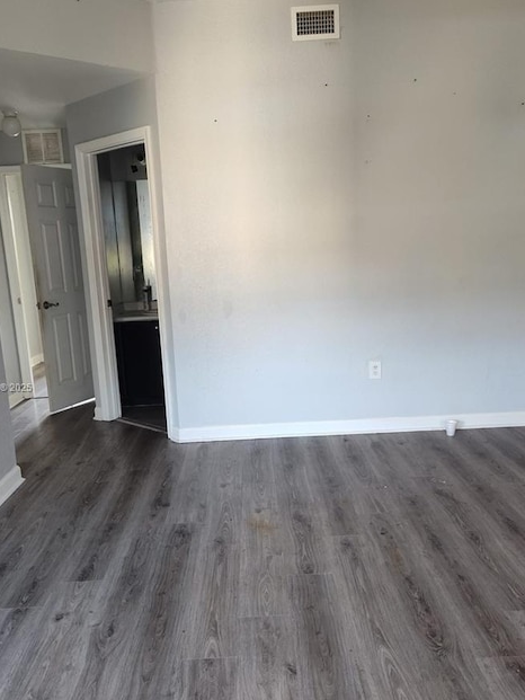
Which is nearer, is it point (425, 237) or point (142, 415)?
point (425, 237)

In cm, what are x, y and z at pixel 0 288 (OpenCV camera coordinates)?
(-260, -61, 560)

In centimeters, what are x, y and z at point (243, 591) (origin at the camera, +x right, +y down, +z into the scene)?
(-7, 92, 210)

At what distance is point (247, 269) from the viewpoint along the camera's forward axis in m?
3.72

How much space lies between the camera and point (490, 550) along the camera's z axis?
2.36 metres

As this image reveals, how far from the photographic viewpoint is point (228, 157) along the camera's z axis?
3625 mm

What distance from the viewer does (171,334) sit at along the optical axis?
3781 mm

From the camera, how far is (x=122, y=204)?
5694 millimetres

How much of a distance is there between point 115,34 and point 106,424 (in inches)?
103

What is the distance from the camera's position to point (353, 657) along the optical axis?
68.4 inches

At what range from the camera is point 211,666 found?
171 cm

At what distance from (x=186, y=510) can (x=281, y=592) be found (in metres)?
0.87

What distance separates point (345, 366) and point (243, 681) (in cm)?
245

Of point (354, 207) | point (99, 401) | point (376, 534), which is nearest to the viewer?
point (376, 534)

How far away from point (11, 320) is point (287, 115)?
12.0 feet

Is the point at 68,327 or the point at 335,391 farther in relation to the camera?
the point at 68,327

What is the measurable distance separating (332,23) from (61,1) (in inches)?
60.5

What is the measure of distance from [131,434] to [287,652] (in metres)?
2.55

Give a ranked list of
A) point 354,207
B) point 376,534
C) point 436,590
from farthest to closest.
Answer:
point 354,207 → point 376,534 → point 436,590

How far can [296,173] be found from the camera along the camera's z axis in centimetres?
365

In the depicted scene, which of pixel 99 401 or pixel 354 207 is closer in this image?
pixel 354 207

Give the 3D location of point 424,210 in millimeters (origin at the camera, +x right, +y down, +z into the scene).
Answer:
(1031, -885, 3724)

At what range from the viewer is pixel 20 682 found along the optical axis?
5.46 ft
